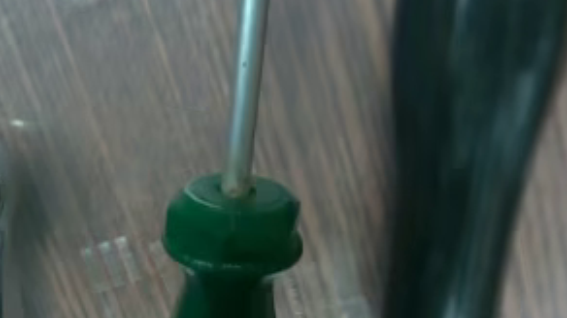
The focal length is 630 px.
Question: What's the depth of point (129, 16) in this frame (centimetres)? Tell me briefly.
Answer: I'd estimate 10 cm.

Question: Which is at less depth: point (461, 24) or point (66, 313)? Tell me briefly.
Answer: Point (461, 24) is closest.

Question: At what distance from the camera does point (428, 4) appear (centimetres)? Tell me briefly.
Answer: Depth: 9 cm.

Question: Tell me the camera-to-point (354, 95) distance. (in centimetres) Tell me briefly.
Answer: Point (354, 95) sits about 11 cm away.

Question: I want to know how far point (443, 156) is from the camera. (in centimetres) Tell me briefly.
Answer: Close to 9 cm.

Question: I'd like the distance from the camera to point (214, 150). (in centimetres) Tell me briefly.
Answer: Depth: 11 cm.

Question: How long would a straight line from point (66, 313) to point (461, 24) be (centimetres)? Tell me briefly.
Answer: I get 8 cm.

